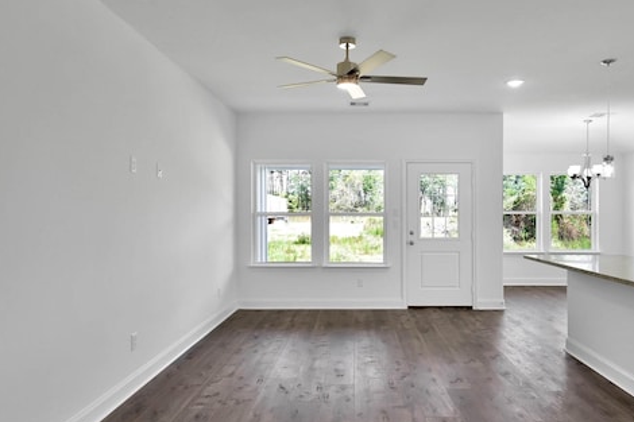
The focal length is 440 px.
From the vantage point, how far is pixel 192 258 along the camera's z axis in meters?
4.45

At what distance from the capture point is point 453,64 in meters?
3.93

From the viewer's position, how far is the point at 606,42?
10.9ft

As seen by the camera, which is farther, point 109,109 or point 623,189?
point 623,189

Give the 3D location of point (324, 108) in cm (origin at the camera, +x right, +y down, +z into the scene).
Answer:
(11, -132, 569)

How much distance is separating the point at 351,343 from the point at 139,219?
2.29m

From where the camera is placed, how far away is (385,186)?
5.90 meters

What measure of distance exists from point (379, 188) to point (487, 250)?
5.51 ft

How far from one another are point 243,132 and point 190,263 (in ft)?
7.42

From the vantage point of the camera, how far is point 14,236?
2.20 meters

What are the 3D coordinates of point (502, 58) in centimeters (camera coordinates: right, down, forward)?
(164, -134, 376)

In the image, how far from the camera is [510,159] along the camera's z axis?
7816 millimetres

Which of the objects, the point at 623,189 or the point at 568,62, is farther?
the point at 623,189

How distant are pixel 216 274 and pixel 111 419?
239 centimetres

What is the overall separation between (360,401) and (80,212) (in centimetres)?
216

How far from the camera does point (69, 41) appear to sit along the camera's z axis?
104 inches

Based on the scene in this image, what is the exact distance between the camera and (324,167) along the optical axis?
234 inches

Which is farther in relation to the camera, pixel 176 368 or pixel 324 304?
pixel 324 304

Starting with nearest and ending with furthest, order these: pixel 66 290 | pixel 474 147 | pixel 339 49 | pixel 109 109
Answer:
pixel 66 290
pixel 109 109
pixel 339 49
pixel 474 147

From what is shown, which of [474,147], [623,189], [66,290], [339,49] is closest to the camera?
[66,290]

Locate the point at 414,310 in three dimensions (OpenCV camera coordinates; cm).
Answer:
(131, 133, 571)

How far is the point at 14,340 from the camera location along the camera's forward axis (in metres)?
2.20

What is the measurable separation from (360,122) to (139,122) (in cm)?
319
